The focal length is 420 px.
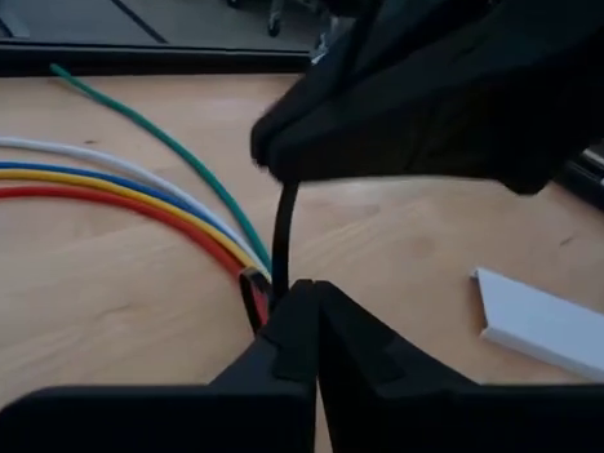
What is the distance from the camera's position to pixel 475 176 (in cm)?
11.3

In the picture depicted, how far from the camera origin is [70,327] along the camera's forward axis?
15.7cm

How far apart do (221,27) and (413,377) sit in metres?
3.115

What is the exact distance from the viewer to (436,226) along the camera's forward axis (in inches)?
11.91

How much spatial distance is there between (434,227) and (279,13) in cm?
321.1

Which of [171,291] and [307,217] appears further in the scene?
[307,217]

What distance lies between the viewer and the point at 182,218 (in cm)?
21.9

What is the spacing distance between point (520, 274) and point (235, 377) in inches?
10.99

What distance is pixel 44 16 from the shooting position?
83.30 inches

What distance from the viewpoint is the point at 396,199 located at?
1.029 feet

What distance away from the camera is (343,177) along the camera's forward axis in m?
0.092

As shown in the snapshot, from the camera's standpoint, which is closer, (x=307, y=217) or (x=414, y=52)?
(x=414, y=52)

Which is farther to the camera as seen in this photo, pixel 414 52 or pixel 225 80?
pixel 225 80

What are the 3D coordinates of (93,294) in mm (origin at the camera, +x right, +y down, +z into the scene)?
(-88, 29, 171)

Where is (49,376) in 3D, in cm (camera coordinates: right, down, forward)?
(-8.8, 5.2, 14.0)

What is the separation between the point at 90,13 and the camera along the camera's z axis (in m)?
2.322

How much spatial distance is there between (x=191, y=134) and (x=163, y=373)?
184 mm
